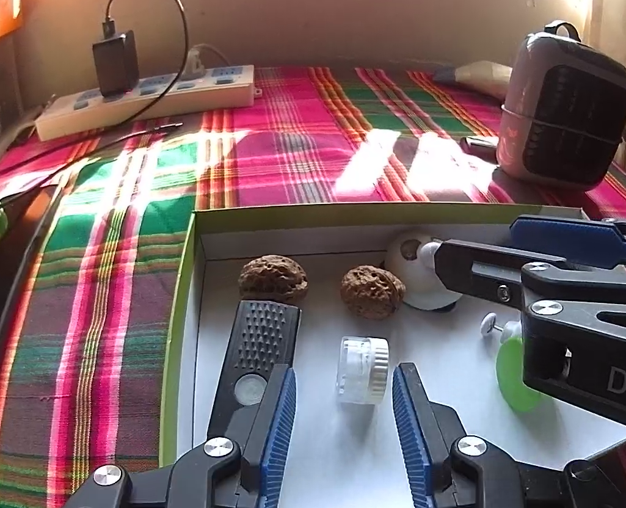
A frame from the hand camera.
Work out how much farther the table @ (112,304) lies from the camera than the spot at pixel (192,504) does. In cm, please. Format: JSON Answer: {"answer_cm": 12.7}
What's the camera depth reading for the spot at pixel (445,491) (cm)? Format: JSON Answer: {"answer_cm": 6.4}
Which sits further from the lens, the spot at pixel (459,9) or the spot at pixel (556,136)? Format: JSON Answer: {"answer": "spot at pixel (459,9)"}
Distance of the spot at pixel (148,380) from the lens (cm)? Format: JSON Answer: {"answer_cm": 15.4}
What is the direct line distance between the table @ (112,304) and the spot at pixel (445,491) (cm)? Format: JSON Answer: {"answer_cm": 18.5}
